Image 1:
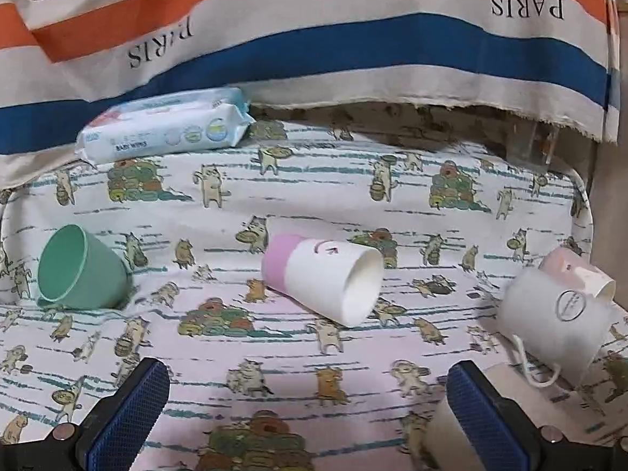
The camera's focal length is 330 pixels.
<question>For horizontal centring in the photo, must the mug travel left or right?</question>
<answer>Left.</answer>
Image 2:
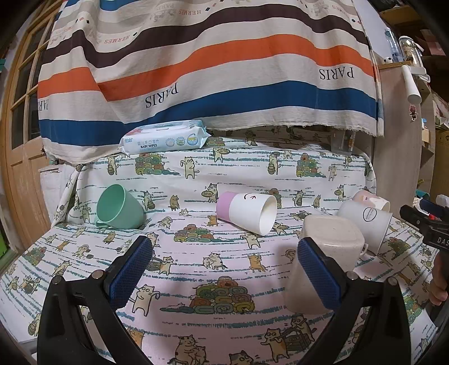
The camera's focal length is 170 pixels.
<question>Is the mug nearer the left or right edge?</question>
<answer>Left.</answer>
